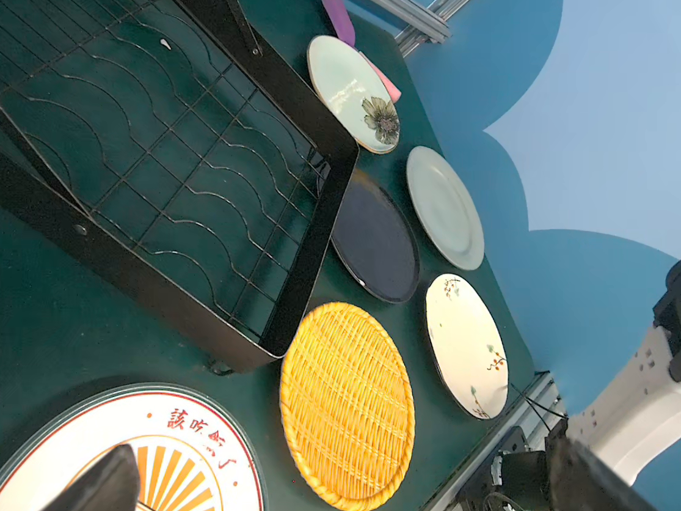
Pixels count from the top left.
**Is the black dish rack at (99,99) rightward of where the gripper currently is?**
no

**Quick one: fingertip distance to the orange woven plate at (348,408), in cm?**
33.7 cm in a straight line.

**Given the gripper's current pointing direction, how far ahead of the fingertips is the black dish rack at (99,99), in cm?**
29.2 cm more.

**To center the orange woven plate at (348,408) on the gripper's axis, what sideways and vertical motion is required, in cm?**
The gripper should go 0.7 cm to the right and 24.8 cm down.

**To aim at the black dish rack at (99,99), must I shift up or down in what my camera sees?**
Should be up.

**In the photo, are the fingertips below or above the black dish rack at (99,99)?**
In the photo, the fingertips are below the black dish rack at (99,99).

